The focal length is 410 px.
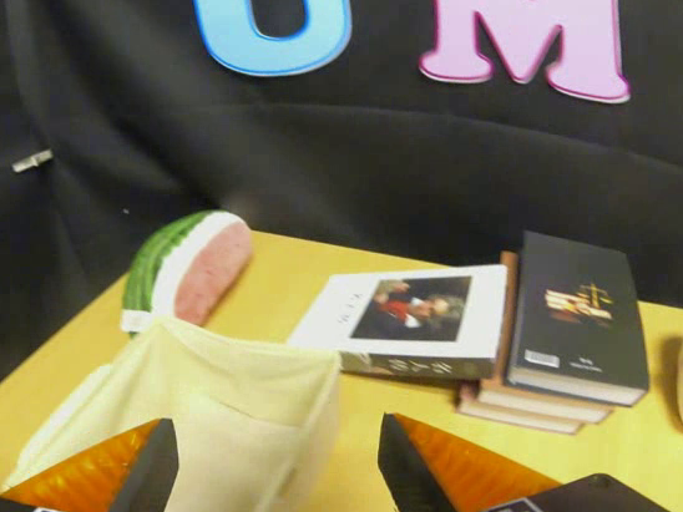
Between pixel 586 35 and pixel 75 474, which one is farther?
pixel 586 35

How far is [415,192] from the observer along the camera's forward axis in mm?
767

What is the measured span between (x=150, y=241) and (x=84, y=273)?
2.142 ft

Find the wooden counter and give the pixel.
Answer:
(631, 444)

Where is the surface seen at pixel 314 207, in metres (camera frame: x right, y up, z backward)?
(-0.054, 0.116, -0.842)

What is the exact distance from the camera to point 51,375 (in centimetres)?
51.0

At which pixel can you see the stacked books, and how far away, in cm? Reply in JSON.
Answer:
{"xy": [556, 331], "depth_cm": 40.6}

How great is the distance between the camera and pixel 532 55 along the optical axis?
1.781 feet

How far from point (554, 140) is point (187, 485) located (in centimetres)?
79.6

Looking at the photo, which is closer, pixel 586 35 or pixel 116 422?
pixel 116 422

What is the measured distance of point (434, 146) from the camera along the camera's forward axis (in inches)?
27.62

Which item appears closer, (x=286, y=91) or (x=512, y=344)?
(x=512, y=344)

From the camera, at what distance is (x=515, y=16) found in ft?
1.663

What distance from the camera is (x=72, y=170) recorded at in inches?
36.61

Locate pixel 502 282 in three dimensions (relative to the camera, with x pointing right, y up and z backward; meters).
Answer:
(0.206, -0.037, -0.490)

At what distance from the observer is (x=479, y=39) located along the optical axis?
0.554 m

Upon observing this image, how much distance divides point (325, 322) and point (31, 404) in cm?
48.3

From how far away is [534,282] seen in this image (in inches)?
19.08

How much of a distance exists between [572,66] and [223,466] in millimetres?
827
